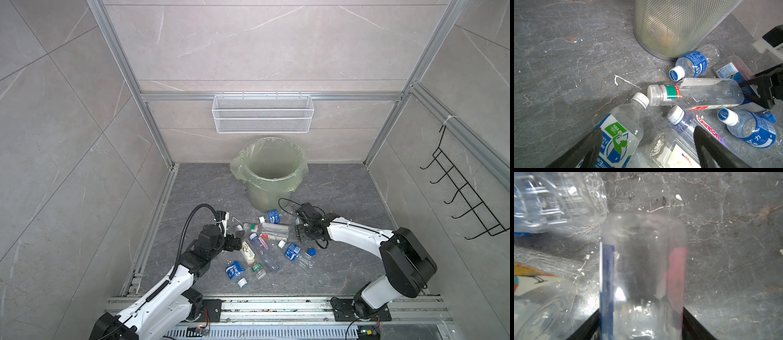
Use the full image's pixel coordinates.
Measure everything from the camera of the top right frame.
Question: will need to grip the blue-labelled bottle near [694, 64], how wide is it
(in m) Leave out the unit.
Answer: 0.059

